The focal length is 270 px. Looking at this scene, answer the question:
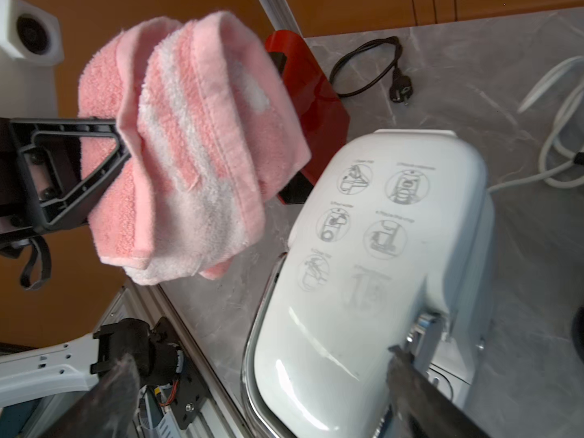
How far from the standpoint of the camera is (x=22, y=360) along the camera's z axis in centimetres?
33.3

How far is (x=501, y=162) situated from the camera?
38.6 centimetres

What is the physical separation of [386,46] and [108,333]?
0.716 metres

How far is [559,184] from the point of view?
13.53 inches

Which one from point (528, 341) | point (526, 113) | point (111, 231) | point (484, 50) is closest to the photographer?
point (111, 231)

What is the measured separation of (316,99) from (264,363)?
393 millimetres

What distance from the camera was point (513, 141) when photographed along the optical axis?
0.391 metres

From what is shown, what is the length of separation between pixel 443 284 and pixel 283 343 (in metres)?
0.090

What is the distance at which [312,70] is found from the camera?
0.442 m

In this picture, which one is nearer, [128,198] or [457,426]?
[457,426]

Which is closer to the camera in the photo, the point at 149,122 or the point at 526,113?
the point at 149,122

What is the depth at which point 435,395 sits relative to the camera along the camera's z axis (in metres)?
0.074

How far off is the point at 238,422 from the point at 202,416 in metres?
0.074

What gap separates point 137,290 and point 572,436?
0.733 m

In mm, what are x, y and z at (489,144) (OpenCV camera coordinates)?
(266, -95, 404)

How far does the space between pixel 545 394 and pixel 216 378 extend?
1.330 ft

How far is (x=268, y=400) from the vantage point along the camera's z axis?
158 mm

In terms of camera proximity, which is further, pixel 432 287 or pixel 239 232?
pixel 239 232

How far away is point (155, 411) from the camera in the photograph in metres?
0.455

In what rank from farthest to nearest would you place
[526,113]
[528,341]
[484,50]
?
[484,50] → [526,113] → [528,341]

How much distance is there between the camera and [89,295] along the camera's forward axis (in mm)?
641

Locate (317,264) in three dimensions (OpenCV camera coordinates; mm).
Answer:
(15, 26, 172)

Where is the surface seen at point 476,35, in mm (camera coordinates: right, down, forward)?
(305, -287, 494)
